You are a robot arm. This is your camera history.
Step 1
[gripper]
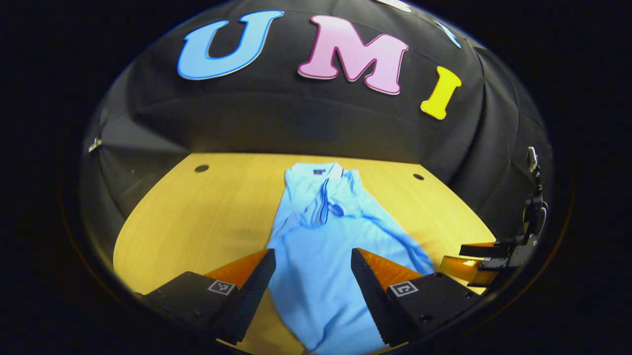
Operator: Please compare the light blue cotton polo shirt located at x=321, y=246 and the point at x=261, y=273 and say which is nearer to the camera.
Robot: The point at x=261, y=273.
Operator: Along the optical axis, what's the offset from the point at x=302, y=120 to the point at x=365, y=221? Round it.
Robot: Looks like -0.16 meters.
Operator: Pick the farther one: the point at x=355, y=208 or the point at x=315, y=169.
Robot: I think the point at x=315, y=169.
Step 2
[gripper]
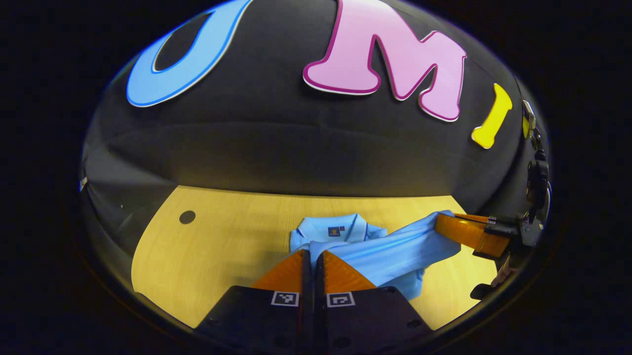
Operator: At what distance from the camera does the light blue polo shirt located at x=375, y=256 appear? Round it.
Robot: The camera is 0.16 meters from the light blue polo shirt located at x=375, y=256.
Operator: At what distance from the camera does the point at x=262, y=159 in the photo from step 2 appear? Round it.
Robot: The depth is 0.30 meters.
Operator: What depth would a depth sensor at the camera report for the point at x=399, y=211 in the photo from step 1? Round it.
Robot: 0.35 meters or so.
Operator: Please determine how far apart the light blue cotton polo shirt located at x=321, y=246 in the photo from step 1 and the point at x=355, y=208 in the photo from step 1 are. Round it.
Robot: About 0.13 meters.
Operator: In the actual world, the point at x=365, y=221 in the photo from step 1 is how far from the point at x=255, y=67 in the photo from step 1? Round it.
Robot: About 0.53 meters, straight-line.
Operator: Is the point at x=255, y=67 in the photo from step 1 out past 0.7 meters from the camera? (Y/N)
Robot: N
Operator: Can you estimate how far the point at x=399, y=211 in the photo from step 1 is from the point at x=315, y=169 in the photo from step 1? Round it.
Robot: Roughly 0.28 meters.
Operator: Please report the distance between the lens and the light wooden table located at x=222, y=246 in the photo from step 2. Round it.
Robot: Somewhere near 0.27 meters.
